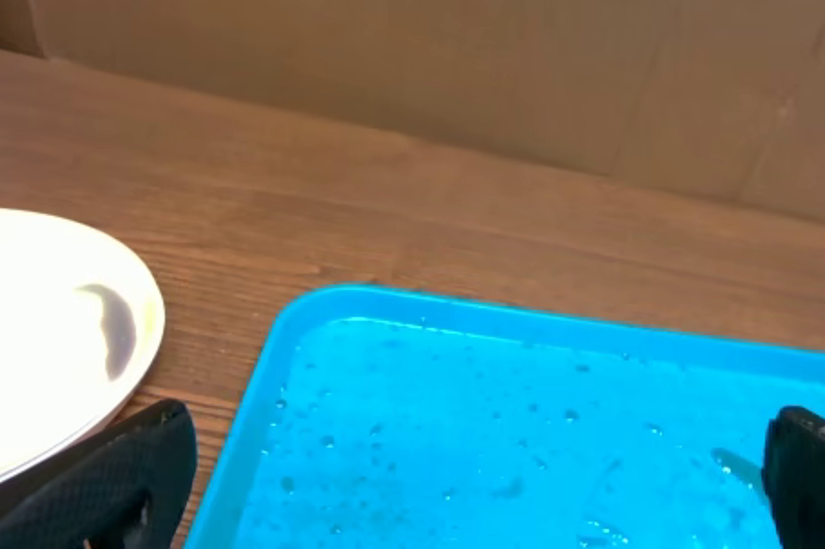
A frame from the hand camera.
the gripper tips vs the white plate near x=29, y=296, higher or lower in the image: lower
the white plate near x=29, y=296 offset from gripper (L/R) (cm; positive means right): -23.8
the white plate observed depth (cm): 30.8
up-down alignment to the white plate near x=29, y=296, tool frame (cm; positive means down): 9.7
